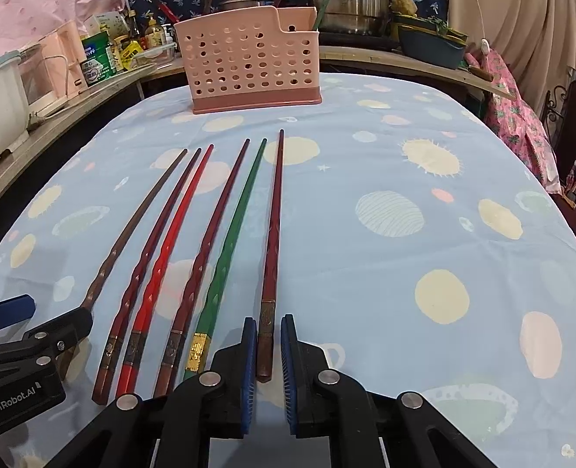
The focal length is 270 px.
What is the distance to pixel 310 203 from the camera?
0.19 metres

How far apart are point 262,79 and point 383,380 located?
351 mm

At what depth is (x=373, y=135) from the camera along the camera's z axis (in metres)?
0.26

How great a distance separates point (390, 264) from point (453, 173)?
0.445 ft

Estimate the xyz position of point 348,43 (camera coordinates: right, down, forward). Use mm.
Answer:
(200, -611, 688)

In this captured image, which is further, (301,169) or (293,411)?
(301,169)

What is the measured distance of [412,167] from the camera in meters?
0.22

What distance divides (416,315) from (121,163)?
1.054 ft

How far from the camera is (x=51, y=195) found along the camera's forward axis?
24.5 cm

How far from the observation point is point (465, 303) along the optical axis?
125 mm

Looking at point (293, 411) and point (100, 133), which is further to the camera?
point (100, 133)

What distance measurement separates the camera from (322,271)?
147 mm

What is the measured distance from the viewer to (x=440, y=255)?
0.491 feet

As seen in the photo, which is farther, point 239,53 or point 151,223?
point 239,53

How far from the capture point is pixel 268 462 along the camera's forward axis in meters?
0.08

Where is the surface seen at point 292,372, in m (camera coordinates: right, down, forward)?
(0.002, 0.042, 0.074)

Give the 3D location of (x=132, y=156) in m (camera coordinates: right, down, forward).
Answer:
(-0.183, -0.097, 0.274)

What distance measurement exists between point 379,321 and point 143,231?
0.551 feet

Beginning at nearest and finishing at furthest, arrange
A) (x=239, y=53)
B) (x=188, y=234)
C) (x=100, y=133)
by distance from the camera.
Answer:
(x=188, y=234), (x=239, y=53), (x=100, y=133)

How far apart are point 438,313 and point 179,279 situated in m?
0.15

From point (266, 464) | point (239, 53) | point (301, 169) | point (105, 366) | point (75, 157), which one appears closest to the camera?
point (266, 464)

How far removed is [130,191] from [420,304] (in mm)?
247

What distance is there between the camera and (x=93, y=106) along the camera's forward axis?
1.223 feet
